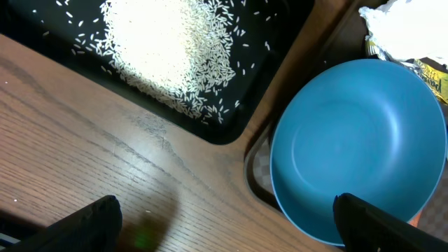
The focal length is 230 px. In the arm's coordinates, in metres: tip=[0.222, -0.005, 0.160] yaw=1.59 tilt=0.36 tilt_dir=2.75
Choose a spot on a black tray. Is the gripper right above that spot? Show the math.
Black tray: pixel (22, 26)
Spot straight below the gripper: (203, 140)
Gap right in the image: about -0.177 m
Gap up in the image: about 0.113 m
Image right, in the arm's axes = (cos(yaw), sin(yaw)) = (cos(1.59), sin(1.59)) = (-0.019, 1.000)
Image up, in the arm's axes = (-sin(yaw), cos(yaw)) = (-1.000, -0.019)
Move = gap right * image right + gap up * image up = -0.177 * (-0.019, 1.000) + 0.113 * (-1.000, -0.019) = (-0.110, -0.179) m
Goal = tip + move = (0.222, -0.005) + (-0.110, -0.179) = (0.112, -0.184) m
Length of the move = sqrt((-0.110)^2 + (-0.179)^2) = 0.210 m
Lined up (within 0.02 m)? 0.210 >= 0.02, so no
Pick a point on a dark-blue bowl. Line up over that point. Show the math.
Dark-blue bowl: pixel (360, 141)
Spot straight below the gripper: (203, 140)
Gap right in the image: about 0.197 m
Gap up in the image: about -0.007 m
Image right, in the arm's axes = (cos(yaw), sin(yaw)) = (cos(1.59), sin(1.59)) = (-0.019, 1.000)
Image up, in the arm's axes = (-sin(yaw), cos(yaw)) = (-1.000, -0.019)
Move = gap right * image right + gap up * image up = 0.197 * (-0.019, 1.000) + (-0.007) * (-1.000, -0.019) = (0.003, 0.197) m
Goal = tip + move = (0.222, -0.005) + (0.003, 0.197) = (0.225, 0.192) m
Length of the move = sqrt(0.003^2 + 0.197^2) = 0.197 m
Lined up already (within 0.02 m)? 0.197 >= 0.02, so no
